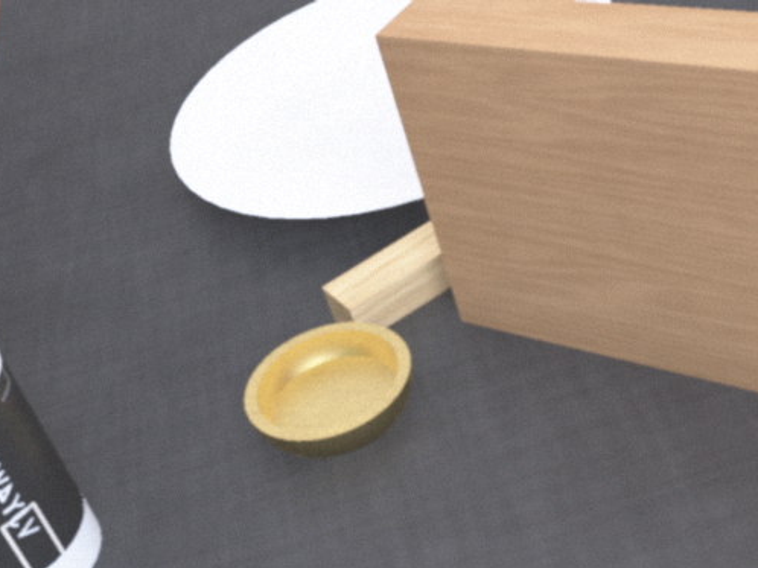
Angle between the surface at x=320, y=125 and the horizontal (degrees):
0
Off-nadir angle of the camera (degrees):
55
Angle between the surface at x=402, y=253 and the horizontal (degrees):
0
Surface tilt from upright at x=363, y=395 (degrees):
90
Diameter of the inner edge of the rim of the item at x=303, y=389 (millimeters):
54
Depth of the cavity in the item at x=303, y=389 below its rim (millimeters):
11
